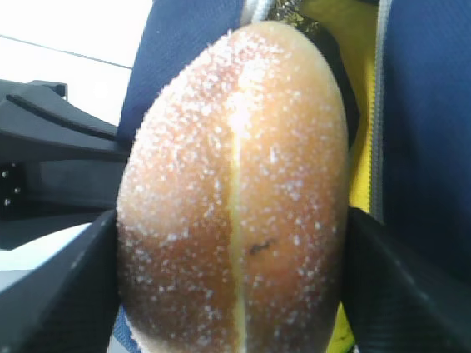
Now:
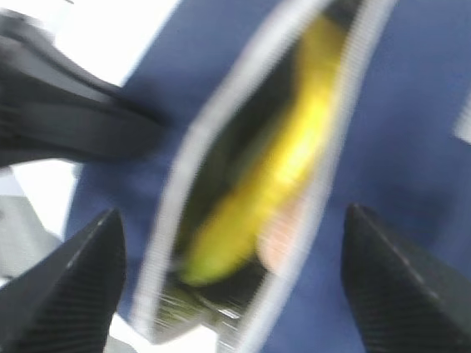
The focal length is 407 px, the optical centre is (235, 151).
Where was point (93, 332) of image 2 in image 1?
on the gripper
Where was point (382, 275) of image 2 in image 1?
on the gripper
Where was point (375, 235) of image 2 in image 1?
on the gripper
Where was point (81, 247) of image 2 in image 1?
on the gripper
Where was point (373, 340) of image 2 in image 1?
on the gripper
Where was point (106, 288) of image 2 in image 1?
on the gripper
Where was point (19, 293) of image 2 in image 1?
on the gripper
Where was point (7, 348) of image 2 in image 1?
on the gripper
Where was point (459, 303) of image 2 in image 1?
on the gripper
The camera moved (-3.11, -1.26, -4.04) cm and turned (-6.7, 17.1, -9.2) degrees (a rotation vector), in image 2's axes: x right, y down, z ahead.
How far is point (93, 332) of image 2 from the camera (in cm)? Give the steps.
Match in image 1: it moves with the camera, so can't triangulate
Depth by eye: about 9.8 cm
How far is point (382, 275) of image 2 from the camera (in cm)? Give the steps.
Match in image 1: it moves with the camera, so can't triangulate
Depth by eye: about 9.3 cm
